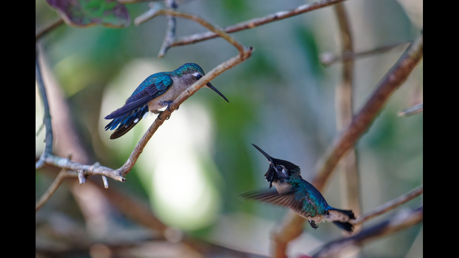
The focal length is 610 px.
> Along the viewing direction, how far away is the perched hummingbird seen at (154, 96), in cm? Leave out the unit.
26.7
